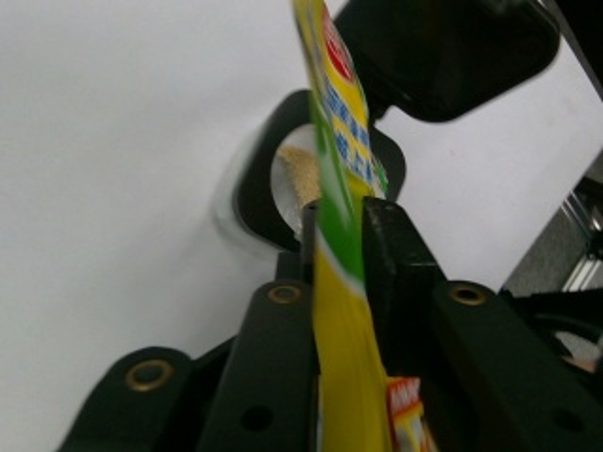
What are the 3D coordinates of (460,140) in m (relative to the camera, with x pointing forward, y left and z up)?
(0.323, -0.127, 0.068)

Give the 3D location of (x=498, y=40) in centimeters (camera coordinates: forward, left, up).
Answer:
(14.6, -7.1, 6.7)

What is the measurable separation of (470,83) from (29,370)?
0.26 metres

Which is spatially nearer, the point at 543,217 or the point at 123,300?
the point at 123,300

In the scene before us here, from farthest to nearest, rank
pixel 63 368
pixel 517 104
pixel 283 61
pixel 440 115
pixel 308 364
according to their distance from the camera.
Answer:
pixel 517 104
pixel 283 61
pixel 63 368
pixel 440 115
pixel 308 364

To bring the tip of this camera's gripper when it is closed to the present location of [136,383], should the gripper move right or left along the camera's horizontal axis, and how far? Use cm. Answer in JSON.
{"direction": "left", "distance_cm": 3.6}

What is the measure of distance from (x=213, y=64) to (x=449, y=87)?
0.490 ft

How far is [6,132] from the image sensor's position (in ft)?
0.70

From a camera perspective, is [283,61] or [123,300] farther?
[283,61]

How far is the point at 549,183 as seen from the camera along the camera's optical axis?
0.36 metres

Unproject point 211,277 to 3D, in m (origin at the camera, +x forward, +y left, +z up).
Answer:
(0.251, 0.054, -0.032)

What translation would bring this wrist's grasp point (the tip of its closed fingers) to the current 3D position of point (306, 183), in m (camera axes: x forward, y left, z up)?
(0.084, 0.010, 0.022)

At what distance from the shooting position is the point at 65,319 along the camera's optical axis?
0.728ft

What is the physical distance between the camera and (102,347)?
0.23 meters

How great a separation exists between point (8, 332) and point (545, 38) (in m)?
0.27

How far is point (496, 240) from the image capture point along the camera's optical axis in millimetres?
335

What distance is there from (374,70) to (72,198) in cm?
17.2

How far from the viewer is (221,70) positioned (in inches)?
10.10

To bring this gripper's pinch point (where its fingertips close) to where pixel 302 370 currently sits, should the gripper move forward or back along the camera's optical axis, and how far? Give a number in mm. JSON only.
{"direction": "back", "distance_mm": 53}

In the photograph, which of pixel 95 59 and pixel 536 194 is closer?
pixel 95 59

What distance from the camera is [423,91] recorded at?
0.593 ft

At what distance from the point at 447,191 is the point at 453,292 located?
0.26 metres

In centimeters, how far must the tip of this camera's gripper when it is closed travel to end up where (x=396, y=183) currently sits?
10.2

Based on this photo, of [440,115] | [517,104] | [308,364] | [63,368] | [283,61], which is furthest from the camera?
[517,104]

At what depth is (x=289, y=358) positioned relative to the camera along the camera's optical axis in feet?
0.20

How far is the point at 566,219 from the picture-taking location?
4.498 ft
